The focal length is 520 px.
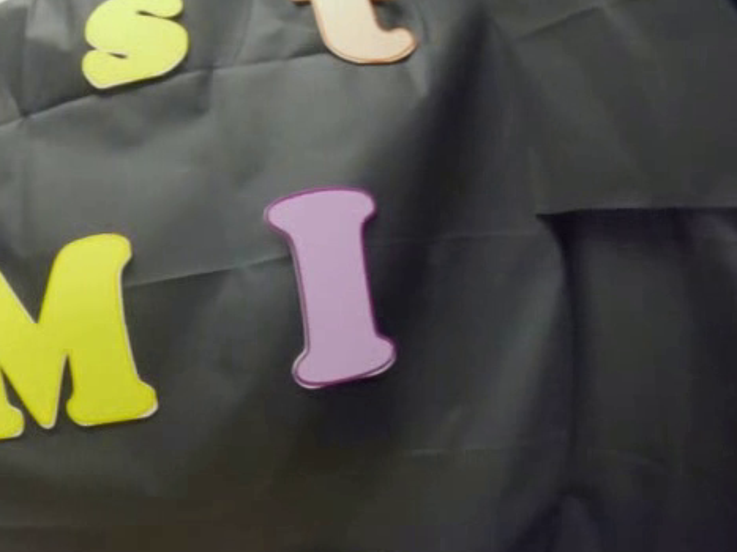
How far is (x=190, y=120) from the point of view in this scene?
0.75 metres

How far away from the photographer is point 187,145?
73.8 cm

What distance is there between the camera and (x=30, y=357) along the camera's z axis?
62.1 centimetres

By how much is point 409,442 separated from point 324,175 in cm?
49.7

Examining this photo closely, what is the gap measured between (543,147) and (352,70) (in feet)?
1.35

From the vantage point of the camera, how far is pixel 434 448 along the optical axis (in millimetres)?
777

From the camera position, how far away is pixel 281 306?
0.70 m

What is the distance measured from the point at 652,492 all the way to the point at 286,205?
0.85 metres

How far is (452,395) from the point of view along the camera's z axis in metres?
0.80

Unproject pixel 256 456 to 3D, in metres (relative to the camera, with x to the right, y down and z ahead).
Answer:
(-0.160, 0.297, 0.668)

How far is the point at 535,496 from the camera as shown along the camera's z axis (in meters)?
0.83

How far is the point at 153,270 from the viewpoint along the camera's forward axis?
2.228 ft

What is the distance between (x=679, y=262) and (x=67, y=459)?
107.6 cm

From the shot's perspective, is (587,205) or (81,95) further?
(587,205)

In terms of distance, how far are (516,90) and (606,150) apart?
271 millimetres

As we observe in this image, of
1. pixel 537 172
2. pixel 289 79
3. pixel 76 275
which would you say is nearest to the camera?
pixel 76 275

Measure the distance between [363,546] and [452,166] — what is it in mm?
757

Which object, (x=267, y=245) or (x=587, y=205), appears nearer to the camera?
(x=267, y=245)

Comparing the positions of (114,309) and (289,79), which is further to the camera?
(289,79)

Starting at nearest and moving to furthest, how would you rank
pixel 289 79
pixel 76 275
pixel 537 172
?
pixel 76 275 → pixel 289 79 → pixel 537 172

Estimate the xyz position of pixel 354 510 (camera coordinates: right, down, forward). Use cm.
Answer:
(-1.1, 42.2, 72.0)

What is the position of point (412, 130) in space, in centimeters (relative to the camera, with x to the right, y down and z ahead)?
(8.4, -28.7, 82.7)

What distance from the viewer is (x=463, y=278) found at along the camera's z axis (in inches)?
32.98
